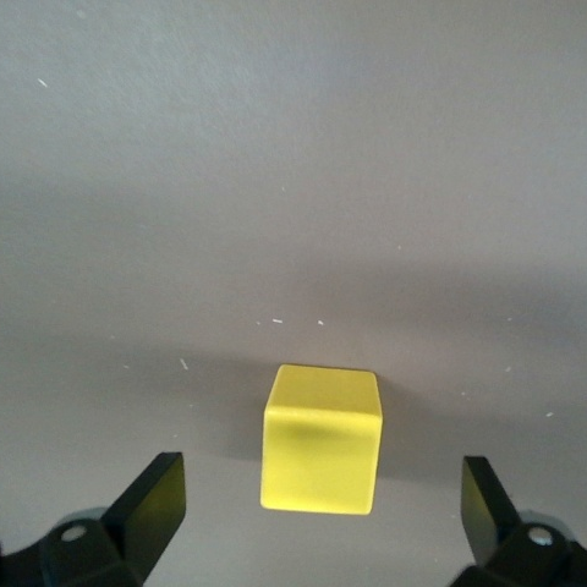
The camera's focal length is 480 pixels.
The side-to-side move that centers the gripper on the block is 0.5 cm to the left.
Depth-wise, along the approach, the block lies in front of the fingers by 3.7 cm.
